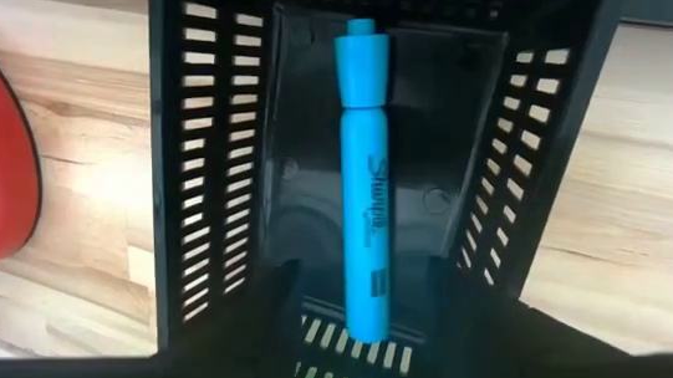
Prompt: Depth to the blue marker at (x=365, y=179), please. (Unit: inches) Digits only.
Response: 5.8

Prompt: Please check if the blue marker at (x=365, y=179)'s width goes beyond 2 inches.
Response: No.

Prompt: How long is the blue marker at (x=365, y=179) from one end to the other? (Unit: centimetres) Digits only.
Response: 12.0

